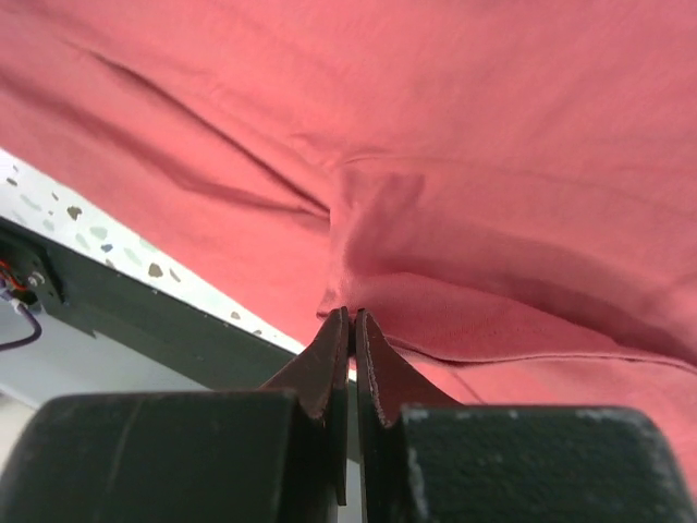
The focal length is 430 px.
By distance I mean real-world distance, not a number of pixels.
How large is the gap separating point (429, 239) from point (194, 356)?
27.1 centimetres

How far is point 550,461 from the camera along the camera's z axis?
0.03 m

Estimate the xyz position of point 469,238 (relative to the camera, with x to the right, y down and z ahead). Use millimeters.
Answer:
(50, -13, 189)

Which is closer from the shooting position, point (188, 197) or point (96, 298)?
point (188, 197)

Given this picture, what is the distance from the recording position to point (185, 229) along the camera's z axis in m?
0.26

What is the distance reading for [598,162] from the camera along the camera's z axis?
15.3cm

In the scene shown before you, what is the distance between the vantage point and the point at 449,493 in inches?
1.16

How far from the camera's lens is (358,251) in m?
0.20

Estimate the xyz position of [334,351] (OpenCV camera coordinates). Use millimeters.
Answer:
(-5, 20, 102)

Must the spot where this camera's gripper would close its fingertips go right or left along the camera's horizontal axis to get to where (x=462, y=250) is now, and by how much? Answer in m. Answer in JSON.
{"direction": "right", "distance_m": 0.048}

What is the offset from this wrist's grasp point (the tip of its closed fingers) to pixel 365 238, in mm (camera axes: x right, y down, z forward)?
(5, -32, 45)

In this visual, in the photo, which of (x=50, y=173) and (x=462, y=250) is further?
(x=50, y=173)

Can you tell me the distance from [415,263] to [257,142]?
94mm

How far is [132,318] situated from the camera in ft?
1.25

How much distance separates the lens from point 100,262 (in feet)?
1.16

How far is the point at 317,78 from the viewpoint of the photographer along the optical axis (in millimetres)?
169

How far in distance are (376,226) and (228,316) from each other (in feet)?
0.58

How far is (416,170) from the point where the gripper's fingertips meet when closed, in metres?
0.07

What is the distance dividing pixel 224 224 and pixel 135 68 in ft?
0.29

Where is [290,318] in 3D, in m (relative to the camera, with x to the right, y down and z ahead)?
(-0.042, 0.031, 0.269)

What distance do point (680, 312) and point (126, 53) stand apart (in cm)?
26.9

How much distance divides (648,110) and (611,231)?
0.05 meters

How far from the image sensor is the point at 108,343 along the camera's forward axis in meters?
0.44

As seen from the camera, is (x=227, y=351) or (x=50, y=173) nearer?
(x=50, y=173)

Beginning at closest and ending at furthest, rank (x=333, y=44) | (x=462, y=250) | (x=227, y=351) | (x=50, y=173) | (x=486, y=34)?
(x=486, y=34) < (x=333, y=44) < (x=462, y=250) < (x=50, y=173) < (x=227, y=351)

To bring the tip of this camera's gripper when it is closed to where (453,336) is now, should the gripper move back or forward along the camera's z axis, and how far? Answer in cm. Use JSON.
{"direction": "forward", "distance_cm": 4.4}

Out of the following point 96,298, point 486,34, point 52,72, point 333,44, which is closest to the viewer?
point 486,34
